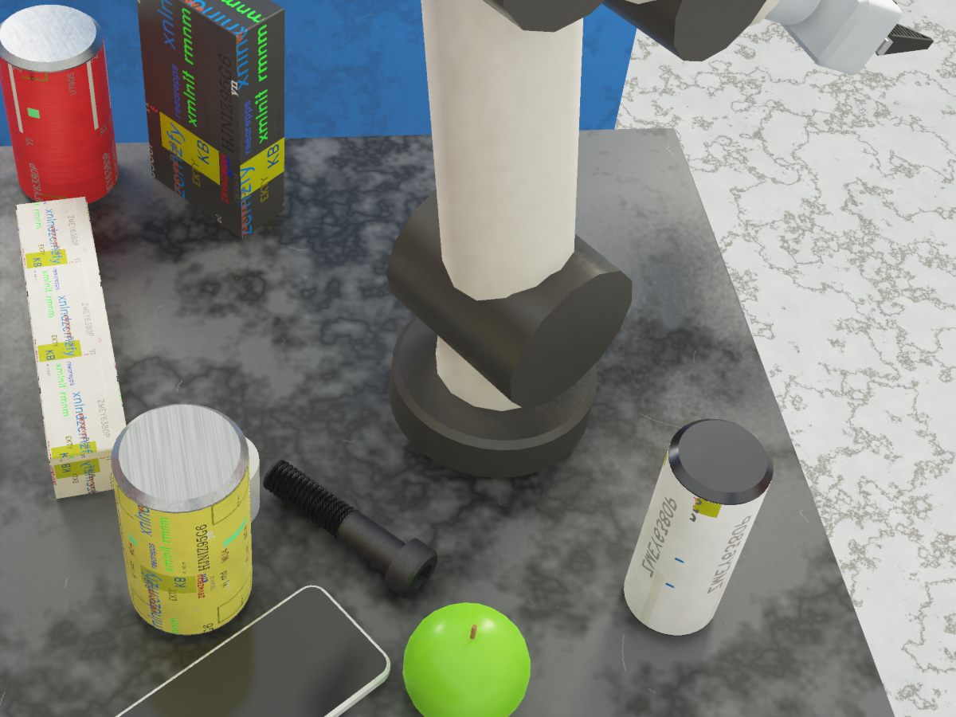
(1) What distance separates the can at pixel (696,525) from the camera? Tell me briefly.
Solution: About 0.728m.
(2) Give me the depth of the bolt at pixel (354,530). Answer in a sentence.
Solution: It's 0.806m away.
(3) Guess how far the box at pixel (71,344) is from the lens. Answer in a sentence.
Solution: I'd say 0.853m.
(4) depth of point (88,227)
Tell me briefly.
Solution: Close to 0.916m.
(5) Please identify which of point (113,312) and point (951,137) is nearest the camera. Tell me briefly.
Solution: point (113,312)
